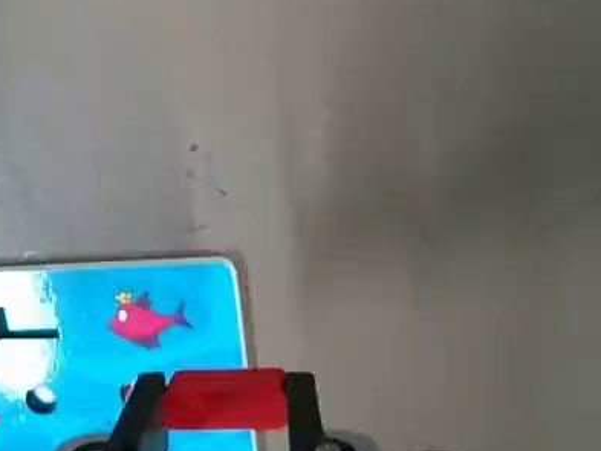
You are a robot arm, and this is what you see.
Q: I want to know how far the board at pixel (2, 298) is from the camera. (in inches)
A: about 8.5 inches
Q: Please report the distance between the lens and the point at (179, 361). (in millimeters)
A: about 220 millimeters
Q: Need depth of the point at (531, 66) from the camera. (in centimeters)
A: about 18.9 centimeters
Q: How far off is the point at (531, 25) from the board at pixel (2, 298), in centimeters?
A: about 20.6 centimeters
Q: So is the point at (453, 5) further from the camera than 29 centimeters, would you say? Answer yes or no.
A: no
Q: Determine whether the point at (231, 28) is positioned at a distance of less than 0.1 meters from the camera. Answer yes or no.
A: no
